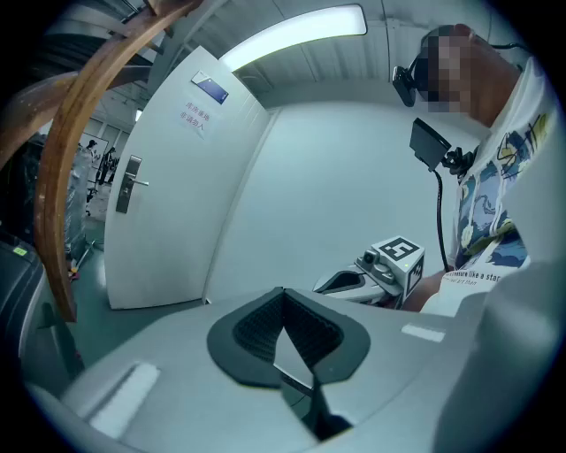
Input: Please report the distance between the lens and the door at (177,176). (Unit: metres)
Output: 0.700
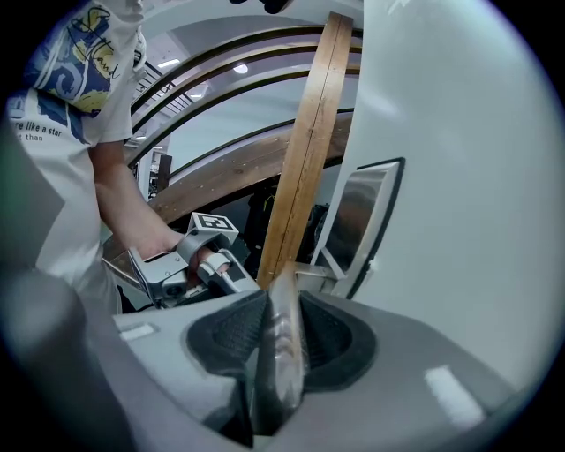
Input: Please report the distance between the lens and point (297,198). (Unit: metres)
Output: 0.498
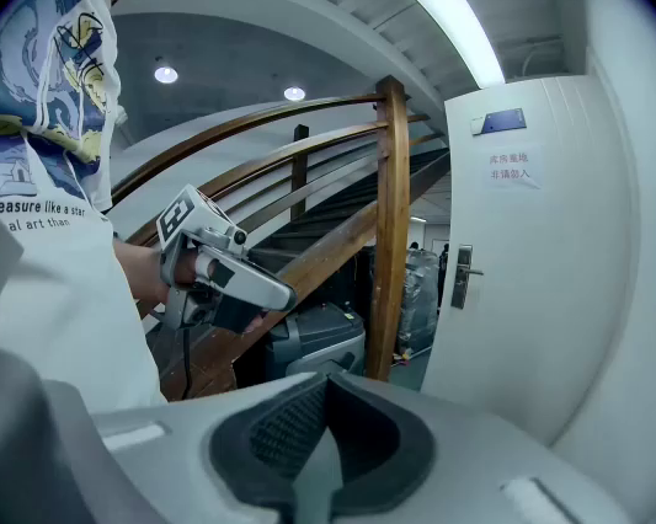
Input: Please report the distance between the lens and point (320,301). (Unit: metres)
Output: 1.197
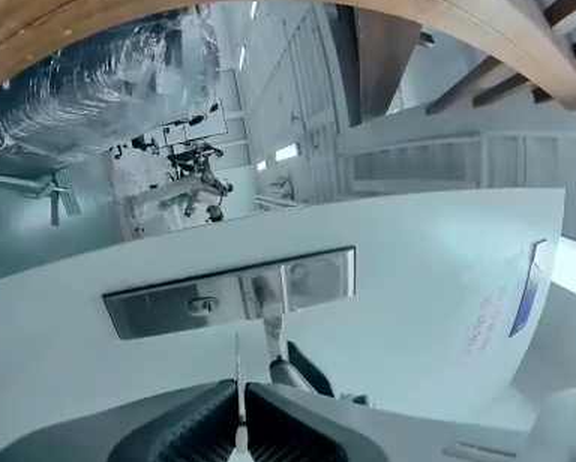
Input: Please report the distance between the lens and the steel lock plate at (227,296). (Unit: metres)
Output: 0.252
